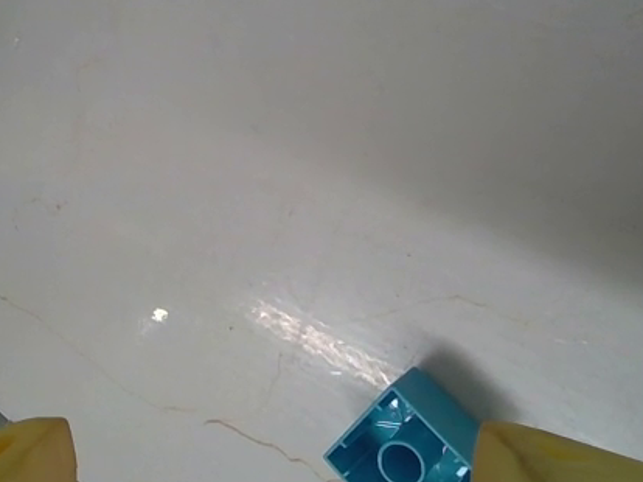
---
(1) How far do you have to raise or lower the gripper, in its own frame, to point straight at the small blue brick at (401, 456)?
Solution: Jog 5.4cm down.
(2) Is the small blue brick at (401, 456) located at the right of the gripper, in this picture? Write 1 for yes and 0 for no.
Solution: 1
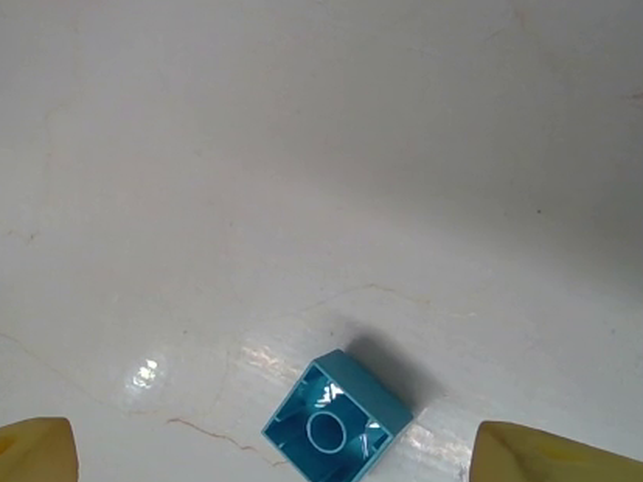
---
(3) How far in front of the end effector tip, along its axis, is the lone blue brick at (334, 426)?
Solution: Roughly 7.0cm ahead of the tips.
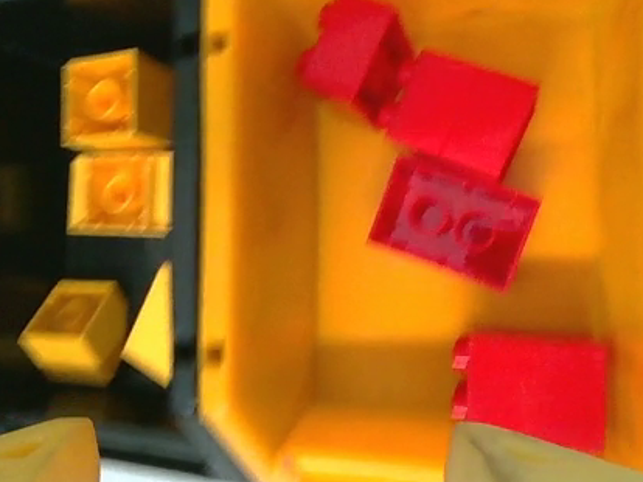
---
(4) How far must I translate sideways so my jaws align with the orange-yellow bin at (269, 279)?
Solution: It's 0.1cm left.
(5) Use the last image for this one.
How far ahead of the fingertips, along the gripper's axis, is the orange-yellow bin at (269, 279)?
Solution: 9.8cm ahead.
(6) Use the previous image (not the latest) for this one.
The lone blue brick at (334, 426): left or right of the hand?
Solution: Right, I think.
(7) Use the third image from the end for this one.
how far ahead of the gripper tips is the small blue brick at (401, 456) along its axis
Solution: 4.9cm in the pointing direction.
